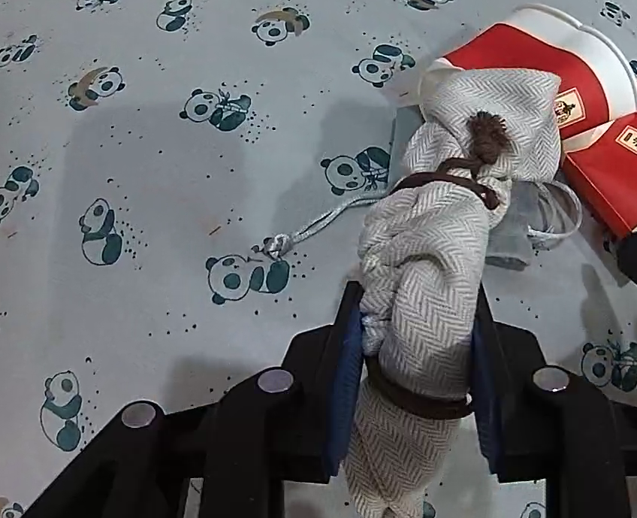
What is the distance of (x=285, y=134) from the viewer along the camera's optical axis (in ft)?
0.71

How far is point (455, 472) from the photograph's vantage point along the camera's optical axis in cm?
16.3

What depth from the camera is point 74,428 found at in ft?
0.53

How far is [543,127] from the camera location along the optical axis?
12.4 cm

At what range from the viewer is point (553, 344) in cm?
18.0

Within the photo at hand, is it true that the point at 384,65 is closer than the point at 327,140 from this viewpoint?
No

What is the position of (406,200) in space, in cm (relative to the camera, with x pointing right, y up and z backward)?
(2.2, 1.4, -11.2)

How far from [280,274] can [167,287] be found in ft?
0.16

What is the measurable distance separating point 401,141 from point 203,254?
0.350 ft

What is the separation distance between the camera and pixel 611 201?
0.571 ft

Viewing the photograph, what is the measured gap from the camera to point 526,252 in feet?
0.61

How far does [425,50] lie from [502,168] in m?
0.15

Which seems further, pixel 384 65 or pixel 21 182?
pixel 384 65

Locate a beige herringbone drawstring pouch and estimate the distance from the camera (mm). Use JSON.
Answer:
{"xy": [448, 234], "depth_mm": 100}

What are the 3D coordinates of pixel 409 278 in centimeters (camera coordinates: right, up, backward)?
(2.0, -0.4, -10.1)

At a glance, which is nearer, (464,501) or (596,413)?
(596,413)

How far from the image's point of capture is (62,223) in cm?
19.5

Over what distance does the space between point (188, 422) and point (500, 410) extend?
0.06 m

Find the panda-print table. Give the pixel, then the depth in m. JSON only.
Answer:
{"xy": [110, 174], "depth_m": 0.205}
